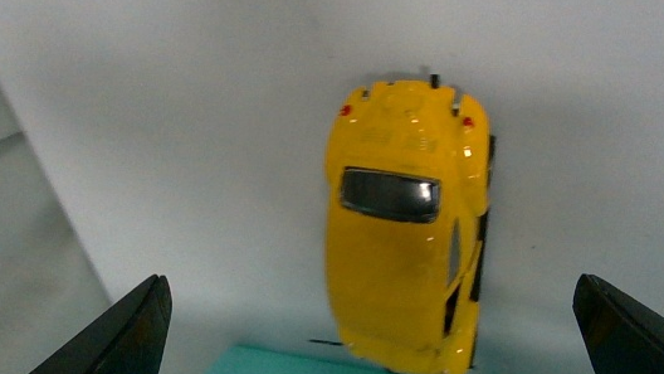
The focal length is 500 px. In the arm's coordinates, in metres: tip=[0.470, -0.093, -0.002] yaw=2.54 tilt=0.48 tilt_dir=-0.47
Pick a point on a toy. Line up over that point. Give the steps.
Toy: pixel (408, 229)
Going straight down, the gripper lands at: (409, 203)
Gap right in the image ≈ 0.001 m
Gap up in the image ≈ -0.007 m
Image right, in the arm's axes = (cos(yaw), sin(yaw)) = (cos(2.54), sin(2.54)) = (-0.824, 0.566)
Image up, in the arm's axes = (-sin(yaw), cos(yaw)) = (-0.566, -0.824)
Move = gap right * image right + gap up * image up = 0.001 * (-0.824, 0.566) + (-0.007) * (-0.566, -0.824) = (0.003, 0.006) m
New position = tip + move = (0.470, -0.093) + (0.003, 0.006) = (0.473, -0.087) m
Distance to move = sqrt(0.003^2 + 0.006^2) = 0.007 m
Lined up already (within 0.02 m)? 0.007 < 0.02, so yes
